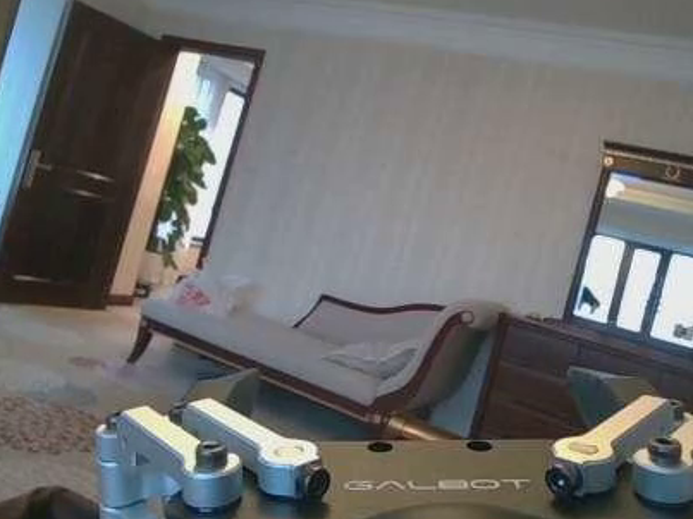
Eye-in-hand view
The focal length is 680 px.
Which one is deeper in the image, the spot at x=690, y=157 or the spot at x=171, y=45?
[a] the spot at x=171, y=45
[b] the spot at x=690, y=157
[a]

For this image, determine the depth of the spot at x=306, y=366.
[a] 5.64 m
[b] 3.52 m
[b]

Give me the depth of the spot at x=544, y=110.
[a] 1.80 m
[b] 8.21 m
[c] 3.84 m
[c]

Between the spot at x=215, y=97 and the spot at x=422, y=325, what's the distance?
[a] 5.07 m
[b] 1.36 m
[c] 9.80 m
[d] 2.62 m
[d]

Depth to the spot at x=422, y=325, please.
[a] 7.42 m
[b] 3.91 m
[b]

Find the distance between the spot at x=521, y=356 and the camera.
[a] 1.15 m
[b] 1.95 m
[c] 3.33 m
[c]

